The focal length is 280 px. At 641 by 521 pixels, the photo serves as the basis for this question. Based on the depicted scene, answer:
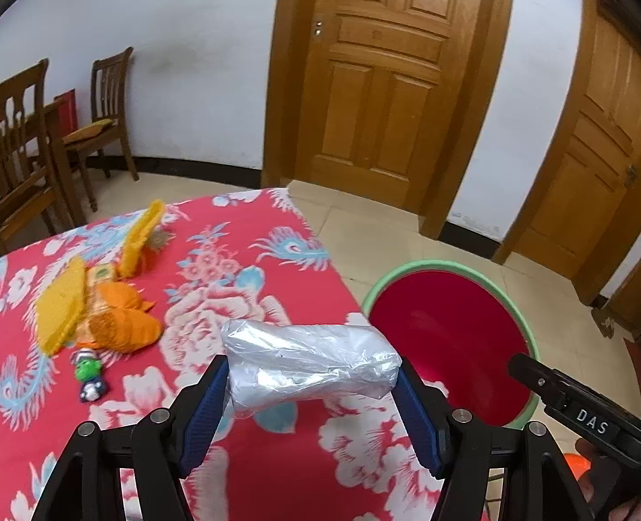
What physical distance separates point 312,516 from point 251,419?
81 mm

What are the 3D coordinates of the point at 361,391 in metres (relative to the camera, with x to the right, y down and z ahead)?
(0.017, 0.054, 0.105)

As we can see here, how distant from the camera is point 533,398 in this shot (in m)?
0.205

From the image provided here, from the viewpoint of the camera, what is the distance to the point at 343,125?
4.492ft

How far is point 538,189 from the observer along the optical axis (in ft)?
3.362

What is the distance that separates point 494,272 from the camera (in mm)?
1282

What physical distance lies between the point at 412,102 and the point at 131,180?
1.791 metres

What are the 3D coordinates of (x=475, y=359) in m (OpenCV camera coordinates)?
(0.255, 0.155, 0.380)

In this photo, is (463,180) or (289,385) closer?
(289,385)

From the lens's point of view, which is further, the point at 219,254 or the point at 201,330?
the point at 219,254

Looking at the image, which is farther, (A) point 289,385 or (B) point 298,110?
(B) point 298,110

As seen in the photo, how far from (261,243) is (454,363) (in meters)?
0.382

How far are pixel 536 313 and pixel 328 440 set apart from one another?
4.788ft

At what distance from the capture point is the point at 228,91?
1.187 metres

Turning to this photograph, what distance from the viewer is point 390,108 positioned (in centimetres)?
124.2

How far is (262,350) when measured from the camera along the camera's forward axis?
0.102 metres

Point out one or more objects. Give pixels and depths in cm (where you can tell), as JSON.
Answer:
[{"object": "crumpled clear plastic wrapper", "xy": [309, 366]}, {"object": "floral tabletop", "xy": [239, 258], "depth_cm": 28.3}]

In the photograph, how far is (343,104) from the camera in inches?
50.91
